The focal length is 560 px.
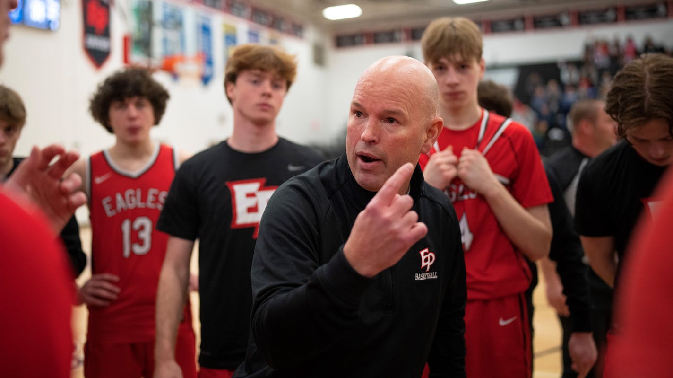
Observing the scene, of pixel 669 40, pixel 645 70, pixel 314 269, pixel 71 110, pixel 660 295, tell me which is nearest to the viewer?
pixel 660 295

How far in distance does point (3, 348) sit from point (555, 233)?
8.45ft

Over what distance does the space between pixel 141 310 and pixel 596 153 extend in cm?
341

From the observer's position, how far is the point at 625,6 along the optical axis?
51.2 ft

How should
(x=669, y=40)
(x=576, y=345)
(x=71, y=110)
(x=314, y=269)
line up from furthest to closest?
(x=669, y=40) → (x=71, y=110) → (x=576, y=345) → (x=314, y=269)

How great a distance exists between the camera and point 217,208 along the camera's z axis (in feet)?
8.43

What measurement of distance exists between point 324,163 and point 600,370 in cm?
282

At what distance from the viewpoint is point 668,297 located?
0.90 metres

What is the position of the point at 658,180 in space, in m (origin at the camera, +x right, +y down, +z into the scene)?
(1.36, -0.03, 2.38)

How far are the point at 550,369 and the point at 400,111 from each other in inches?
171

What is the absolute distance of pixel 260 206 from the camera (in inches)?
102

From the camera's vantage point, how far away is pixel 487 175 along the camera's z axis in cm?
241

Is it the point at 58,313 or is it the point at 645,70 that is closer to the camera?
the point at 58,313

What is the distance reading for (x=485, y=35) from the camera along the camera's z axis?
1684 cm

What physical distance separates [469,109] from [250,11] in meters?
13.4

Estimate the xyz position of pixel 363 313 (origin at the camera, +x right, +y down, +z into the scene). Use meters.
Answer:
(0.08, 0.37, 1.66)

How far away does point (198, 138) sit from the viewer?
1304 cm

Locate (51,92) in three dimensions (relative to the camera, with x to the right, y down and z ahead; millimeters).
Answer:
(-4504, -1517, 8914)

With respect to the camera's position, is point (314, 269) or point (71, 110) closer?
point (314, 269)

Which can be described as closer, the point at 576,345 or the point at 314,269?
the point at 314,269

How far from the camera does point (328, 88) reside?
19.0m

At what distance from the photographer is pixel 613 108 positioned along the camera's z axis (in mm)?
2379

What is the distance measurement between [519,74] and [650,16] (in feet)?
11.9
